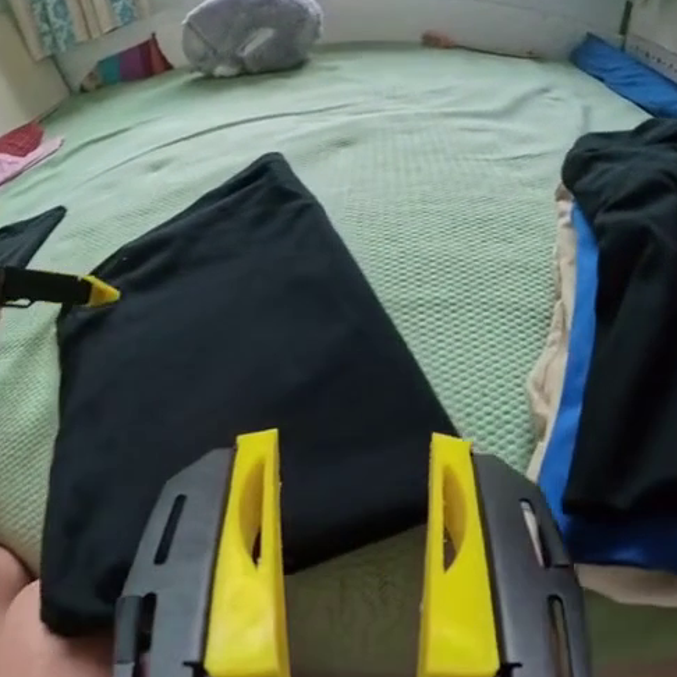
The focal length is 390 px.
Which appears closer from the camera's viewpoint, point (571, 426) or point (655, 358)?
point (655, 358)

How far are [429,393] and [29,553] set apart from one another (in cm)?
34.9

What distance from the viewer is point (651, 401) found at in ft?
0.39

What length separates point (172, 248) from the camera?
38.4 centimetres

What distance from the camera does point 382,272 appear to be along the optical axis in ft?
1.10

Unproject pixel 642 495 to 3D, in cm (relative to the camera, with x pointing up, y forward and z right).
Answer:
(-4.7, 10.1, 10.6)

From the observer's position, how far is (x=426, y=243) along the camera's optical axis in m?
0.36

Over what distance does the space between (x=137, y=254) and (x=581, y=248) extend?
39.7 cm

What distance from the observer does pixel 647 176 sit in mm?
170

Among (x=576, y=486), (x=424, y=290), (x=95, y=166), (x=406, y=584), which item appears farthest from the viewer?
(x=95, y=166)

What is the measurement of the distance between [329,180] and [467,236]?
0.19 meters

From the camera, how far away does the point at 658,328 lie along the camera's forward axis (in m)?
0.13

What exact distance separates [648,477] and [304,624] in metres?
0.20

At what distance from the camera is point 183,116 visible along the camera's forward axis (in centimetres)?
79.4

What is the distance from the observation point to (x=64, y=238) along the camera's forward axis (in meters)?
0.49

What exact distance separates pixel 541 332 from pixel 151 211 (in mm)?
477

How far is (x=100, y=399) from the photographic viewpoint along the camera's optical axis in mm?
282

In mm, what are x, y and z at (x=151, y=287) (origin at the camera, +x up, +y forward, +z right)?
(56, 360, -179)

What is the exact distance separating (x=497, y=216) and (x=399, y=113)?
350mm

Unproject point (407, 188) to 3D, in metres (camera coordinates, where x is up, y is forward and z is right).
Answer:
(0.169, 0.426, 0.073)

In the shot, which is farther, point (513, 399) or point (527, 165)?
point (527, 165)

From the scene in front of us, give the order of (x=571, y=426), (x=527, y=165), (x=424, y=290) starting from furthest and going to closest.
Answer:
1. (x=527, y=165)
2. (x=424, y=290)
3. (x=571, y=426)

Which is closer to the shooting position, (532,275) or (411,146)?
(532,275)
